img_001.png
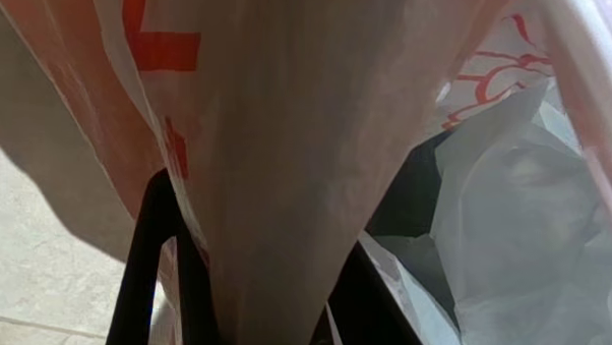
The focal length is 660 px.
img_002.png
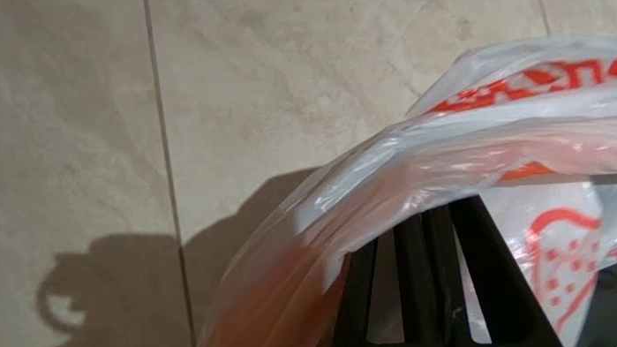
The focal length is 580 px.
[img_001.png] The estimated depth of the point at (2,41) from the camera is 12.2 inches.
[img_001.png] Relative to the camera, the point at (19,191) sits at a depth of 13.3 inches.
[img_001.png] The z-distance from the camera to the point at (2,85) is 12.5 inches.
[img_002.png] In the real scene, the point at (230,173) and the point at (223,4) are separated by 4.8 inches, point to point.
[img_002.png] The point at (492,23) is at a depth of 17.5 inches.
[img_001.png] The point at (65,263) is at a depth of 14.4 inches.
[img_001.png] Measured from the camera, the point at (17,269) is 13.9 inches away.
